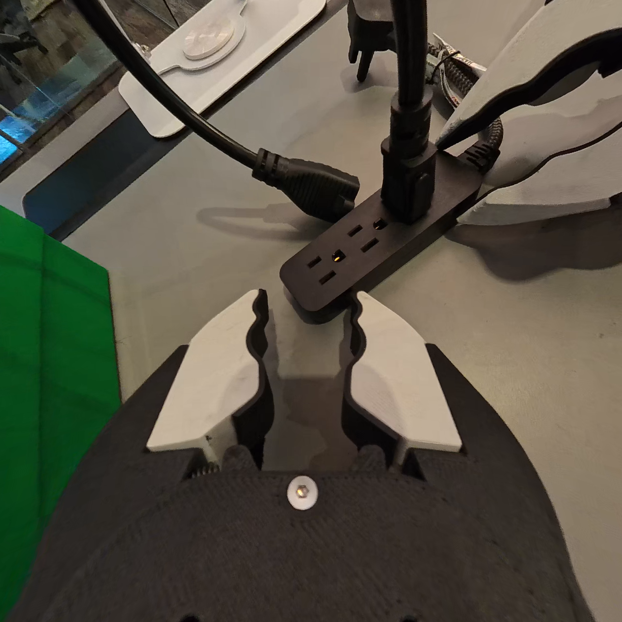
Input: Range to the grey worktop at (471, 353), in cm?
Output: 13.5 cm
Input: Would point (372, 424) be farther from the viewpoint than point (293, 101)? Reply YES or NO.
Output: NO
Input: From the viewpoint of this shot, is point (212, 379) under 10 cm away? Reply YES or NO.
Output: YES
